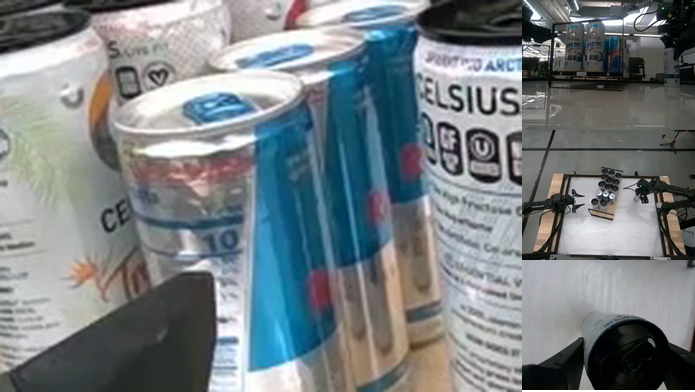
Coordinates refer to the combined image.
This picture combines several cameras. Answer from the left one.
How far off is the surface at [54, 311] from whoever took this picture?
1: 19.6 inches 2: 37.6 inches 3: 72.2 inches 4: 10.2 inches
4
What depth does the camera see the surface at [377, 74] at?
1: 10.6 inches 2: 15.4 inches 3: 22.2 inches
1
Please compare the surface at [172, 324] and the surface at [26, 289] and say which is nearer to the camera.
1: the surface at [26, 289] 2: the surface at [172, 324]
2
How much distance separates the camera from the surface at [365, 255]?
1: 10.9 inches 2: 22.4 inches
1
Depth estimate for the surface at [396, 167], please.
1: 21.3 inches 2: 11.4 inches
2
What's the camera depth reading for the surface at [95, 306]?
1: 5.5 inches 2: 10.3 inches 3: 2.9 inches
2
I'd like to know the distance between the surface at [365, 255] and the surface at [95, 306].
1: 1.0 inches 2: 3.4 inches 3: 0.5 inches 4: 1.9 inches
2
